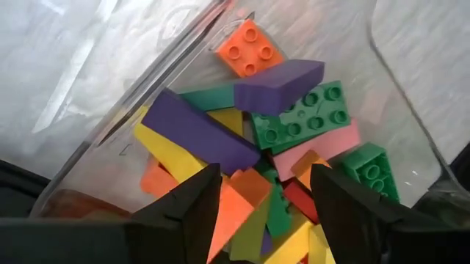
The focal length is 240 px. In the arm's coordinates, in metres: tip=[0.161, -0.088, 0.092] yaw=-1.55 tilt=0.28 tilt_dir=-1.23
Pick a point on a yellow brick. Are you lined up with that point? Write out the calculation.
Yellow brick: at (228, 116)
Where the gripper would land: (232, 144)
Offset right in the picture ≈ 0.000 m
Offset up in the picture ≈ 0.016 m
Picture right, in the arm's axes = (cos(yaw), sin(yaw)) = (cos(-1.55), sin(-1.55)) = (0.021, -1.000)
Picture up, in the arm's axes = (-sin(yaw), cos(yaw)) = (1.000, 0.021)
Move = offset right × picture right + offset up × picture up = 0.000 × (0.021, -1.000) + 0.016 × (1.000, 0.021) = (0.016, 0.000) m
Target = tip + move = (0.161, -0.088) + (0.016, 0.000) = (0.177, -0.088) m
Distance to move = √(0.016² + 0.000²) = 0.016 m
Lined up (within 0.02 m)? 0.016 < 0.02, so yes
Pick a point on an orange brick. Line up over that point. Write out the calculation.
Orange brick: at (247, 51)
Where the gripper would land: (232, 144)
Offset right in the picture ≈ 0.017 m
Offset up in the picture ≈ 0.060 m
Picture right, in the arm's axes = (cos(yaw), sin(yaw)) = (cos(-1.55), sin(-1.55)) = (0.021, -1.000)
Picture up, in the arm's axes = (-sin(yaw), cos(yaw)) = (1.000, 0.021)
Move = offset right × picture right + offset up × picture up = 0.017 × (0.021, -1.000) + 0.060 × (1.000, 0.021) = (0.060, -0.016) m
Target = tip + move = (0.161, -0.088) + (0.060, -0.016) = (0.221, -0.104) m
Distance to move = √(0.060² + (-0.016)²) = 0.062 m
Lined up before moving (within 0.02 m)? 0.062 ≥ 0.02, so no
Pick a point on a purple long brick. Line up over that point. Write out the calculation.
Purple long brick: at (178, 121)
Where the gripper would land: (232, 144)
Offset right in the picture ≈ -0.033 m
Offset up in the picture ≈ 0.017 m
Picture right, in the arm's axes = (cos(yaw), sin(yaw)) = (cos(-1.55), sin(-1.55)) = (0.021, -1.000)
Picture up, in the arm's axes = (-sin(yaw), cos(yaw)) = (1.000, 0.021)
Move = offset right × picture right + offset up × picture up = -0.033 × (0.021, -1.000) + 0.017 × (1.000, 0.021) = (0.016, 0.033) m
Target = tip + move = (0.161, -0.088) + (0.016, 0.033) = (0.177, -0.055) m
Distance to move = √(0.016² + 0.033²) = 0.037 m
Lined up before moving (within 0.02 m)? 0.037 ≥ 0.02, so no
